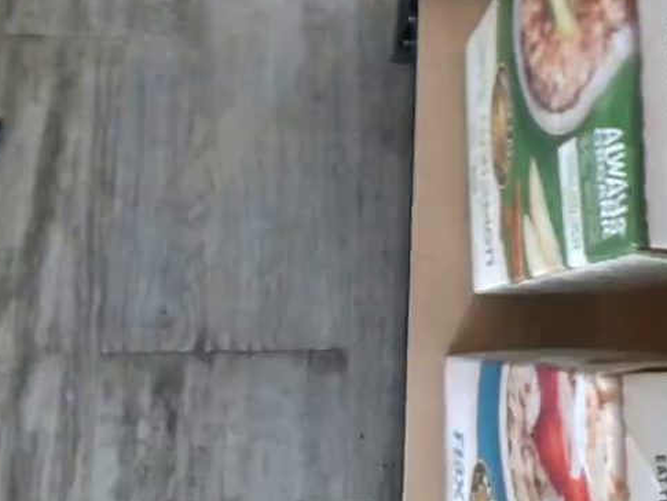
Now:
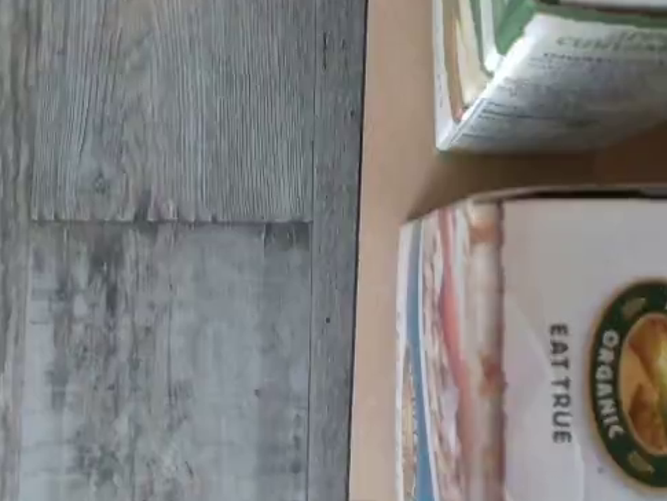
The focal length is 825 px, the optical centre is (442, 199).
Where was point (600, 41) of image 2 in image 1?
[663, 263]
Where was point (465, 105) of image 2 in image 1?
[530, 276]
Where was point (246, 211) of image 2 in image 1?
[291, 340]
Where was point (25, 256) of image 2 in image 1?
[95, 386]
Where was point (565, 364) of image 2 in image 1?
[666, 480]
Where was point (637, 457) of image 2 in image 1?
out of view
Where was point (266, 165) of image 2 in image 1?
[309, 301]
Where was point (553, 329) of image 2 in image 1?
[657, 458]
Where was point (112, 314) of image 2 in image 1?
[171, 436]
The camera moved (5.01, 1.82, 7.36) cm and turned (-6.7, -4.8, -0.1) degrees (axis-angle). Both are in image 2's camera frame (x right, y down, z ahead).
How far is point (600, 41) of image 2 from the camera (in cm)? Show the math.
In image 1: (663, 263)
Lens distortion: small
Without the rotation = (663, 263) rotated by (6.7, 4.8, 0.1) degrees = (738, 167)
Shift in x = 738 - 600 = 138 px
Pixels from centre = 738 - 442 = 296 px
Depth = (focal length · move right - pixels from centre · move ahead) / shift = (825 · 5.01 - 296 · 7.36) / 138 = (4133.25 - 2178.56) / 138 = 1954.69 / 138 = 14.2 cm
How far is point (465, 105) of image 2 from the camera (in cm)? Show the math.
In image 1: (530, 276)
Lens distortion: small
Without the rotation = (530, 276) rotated by (6.7, 4.8, 0.1) degrees = (600, 180)
Shift in x = 600 - 465 = 135 px
Pixels from centre = 600 - 442 = 158 px
Depth = (focal length · move right - pixels from centre · move ahead) / shift = (825 · 5.01 - 158 · 7.36) / 135 = (4133.25 - 1162.88) / 135 = 2970.37 / 135 = 22.0 cm
